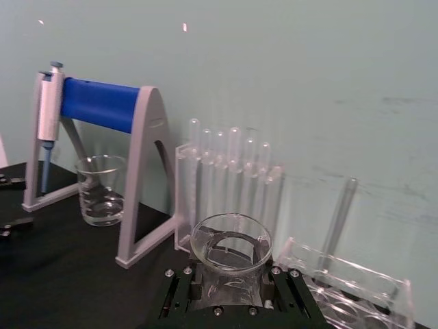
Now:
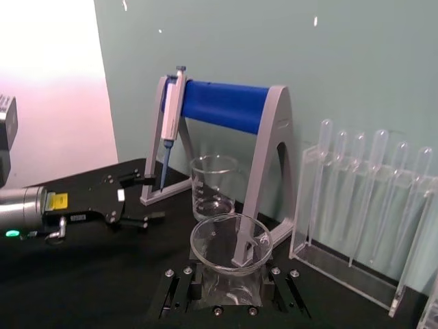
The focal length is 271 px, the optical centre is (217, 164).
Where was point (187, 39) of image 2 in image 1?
[70, 34]
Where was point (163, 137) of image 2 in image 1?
[40, 138]
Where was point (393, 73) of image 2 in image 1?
[246, 79]
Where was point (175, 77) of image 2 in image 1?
[49, 74]
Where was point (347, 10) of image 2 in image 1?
[208, 20]
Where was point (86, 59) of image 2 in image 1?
out of view
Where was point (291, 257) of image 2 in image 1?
[176, 248]
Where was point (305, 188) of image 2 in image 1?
[182, 182]
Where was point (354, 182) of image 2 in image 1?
[225, 175]
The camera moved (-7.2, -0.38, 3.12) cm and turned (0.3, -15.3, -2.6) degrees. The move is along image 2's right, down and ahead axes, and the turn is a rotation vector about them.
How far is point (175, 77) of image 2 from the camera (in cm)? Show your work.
In image 1: (49, 74)
Lens distortion: small
With the camera's turn undone = (49, 74) rotated by (-0.3, 15.3, 2.6) degrees = (140, 80)
Disparity in x = 140 - 175 = -35 px
Pixels from centre = 140 - 217 = -77 px
Depth = (focal length * move right - pixels from centre * move ahead) / disparity = (271 * (-7.2) - (-77) * 3.12) / (-35) = (-1951.2 - (-240.24)) / (-35) = -1710.96 / (-35) = 48.9 cm
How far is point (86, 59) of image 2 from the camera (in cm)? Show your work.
In image 1: out of view, so can't triangulate
Estimated depth ≈ 92.7 cm
